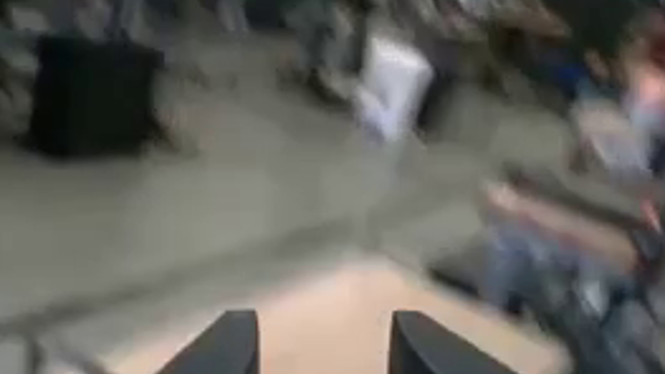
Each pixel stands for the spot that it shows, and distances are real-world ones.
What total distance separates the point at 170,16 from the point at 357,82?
3.919 feet

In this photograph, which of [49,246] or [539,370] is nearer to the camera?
[539,370]

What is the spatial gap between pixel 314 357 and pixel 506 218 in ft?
4.37

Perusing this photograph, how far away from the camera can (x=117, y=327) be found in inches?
98.32

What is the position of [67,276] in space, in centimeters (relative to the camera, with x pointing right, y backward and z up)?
(-90.8, -272.0, -30.6)

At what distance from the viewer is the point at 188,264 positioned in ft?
10.11

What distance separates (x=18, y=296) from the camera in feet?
8.20

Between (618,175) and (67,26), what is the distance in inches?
111.73

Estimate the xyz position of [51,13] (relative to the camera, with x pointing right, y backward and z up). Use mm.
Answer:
(-1376, -3914, 846)

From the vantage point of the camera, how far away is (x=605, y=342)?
2266mm

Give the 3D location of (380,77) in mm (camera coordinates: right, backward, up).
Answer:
(271, -4927, 649)

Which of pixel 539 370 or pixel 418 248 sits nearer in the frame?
pixel 539 370

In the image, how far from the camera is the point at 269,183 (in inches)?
169.36

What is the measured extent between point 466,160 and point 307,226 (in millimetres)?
1585

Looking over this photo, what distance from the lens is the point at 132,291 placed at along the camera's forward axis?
2750mm

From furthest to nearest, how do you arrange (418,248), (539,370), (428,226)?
(428,226)
(418,248)
(539,370)

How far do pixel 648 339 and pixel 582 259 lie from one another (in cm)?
59.2

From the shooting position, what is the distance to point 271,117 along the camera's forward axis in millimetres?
5266

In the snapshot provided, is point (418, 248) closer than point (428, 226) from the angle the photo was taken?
Yes

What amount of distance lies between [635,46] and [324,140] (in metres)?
1.94

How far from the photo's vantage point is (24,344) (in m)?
2.25

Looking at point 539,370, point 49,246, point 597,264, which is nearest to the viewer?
point 539,370

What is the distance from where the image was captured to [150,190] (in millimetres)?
3731
